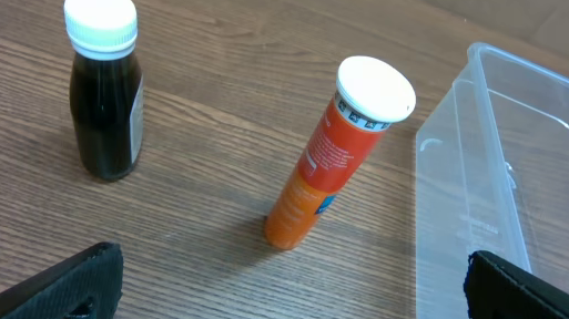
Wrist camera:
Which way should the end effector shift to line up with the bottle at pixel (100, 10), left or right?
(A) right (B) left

(B) left

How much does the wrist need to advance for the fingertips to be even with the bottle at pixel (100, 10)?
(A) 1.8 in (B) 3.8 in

(B) 3.8 in

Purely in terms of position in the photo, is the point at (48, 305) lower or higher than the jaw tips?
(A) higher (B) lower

(B) lower

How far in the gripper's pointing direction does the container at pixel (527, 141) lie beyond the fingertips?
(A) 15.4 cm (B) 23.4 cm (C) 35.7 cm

(B) 23.4 cm

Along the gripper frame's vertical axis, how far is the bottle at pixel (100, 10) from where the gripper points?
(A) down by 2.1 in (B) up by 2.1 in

(B) up by 2.1 in

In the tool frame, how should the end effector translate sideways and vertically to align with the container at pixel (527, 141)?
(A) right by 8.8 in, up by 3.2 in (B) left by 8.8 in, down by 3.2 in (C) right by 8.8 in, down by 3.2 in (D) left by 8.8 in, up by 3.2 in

(C) right by 8.8 in, down by 3.2 in

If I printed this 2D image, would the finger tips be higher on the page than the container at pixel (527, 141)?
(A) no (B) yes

(A) no

